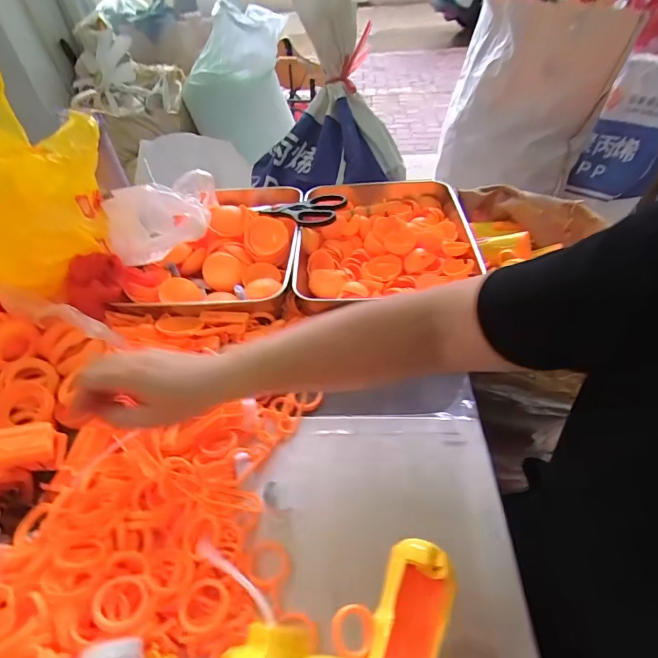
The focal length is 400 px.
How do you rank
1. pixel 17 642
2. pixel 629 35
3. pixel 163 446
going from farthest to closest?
pixel 629 35 → pixel 163 446 → pixel 17 642

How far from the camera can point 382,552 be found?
324 millimetres

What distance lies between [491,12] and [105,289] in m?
1.431

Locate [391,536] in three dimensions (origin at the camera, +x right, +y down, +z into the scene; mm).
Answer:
(52, 172, 334)

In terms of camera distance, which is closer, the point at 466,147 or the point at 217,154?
the point at 217,154

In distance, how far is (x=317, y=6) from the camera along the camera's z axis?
0.740 m

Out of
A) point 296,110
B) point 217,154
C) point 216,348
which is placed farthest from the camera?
point 296,110

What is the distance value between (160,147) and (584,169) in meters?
1.504

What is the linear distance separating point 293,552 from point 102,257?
410 millimetres

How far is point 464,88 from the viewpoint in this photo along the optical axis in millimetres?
1375

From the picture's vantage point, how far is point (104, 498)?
34.6 cm

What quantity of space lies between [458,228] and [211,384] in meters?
0.439

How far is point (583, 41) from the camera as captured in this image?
1159 millimetres

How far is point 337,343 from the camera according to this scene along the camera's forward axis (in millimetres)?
337

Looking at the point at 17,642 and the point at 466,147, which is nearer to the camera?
the point at 17,642

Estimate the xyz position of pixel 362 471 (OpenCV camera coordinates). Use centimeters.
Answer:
(3.1, 13.4, 37.9)

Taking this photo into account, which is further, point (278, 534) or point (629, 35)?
point (629, 35)

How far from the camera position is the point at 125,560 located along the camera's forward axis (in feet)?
1.012

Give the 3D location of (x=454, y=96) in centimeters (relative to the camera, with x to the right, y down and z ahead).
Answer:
(45.4, -84.5, 146.2)

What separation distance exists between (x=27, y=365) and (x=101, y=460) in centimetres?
17.7

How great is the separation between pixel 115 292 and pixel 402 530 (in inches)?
16.88

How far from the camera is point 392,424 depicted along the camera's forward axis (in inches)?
16.33

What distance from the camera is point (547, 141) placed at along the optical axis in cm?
130.7
